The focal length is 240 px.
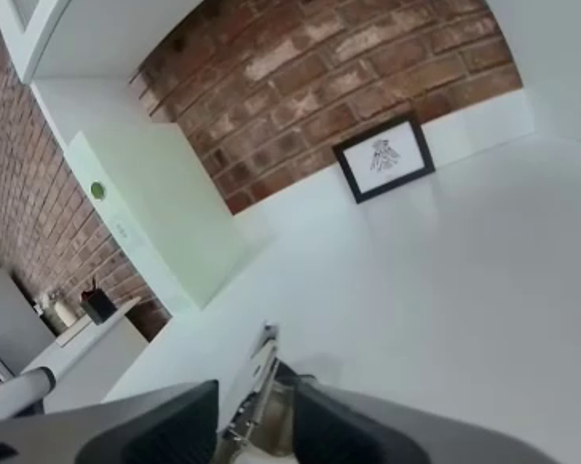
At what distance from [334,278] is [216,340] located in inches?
6.04

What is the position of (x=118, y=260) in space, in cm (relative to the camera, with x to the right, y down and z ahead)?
(-68.7, 10.0, 81.3)

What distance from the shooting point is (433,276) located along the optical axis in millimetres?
188

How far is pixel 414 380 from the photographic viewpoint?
0.117 m

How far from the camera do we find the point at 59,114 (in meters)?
0.284

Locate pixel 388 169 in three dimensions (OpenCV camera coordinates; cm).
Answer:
(17.3, -11.1, 41.6)

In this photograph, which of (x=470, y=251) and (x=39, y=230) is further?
(x=39, y=230)

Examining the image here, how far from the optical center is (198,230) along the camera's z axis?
40.1cm

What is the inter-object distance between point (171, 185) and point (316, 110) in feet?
1.085

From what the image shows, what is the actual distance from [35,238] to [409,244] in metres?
1.718

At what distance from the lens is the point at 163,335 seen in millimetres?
322

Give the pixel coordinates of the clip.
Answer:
[259, 381]

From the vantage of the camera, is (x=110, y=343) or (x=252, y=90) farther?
(x=110, y=343)

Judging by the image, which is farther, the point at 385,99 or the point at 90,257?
the point at 90,257

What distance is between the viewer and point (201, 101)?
1.718ft

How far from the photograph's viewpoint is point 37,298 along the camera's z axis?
38.53 inches

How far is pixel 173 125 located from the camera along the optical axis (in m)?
0.453

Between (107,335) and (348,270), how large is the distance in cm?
86.5
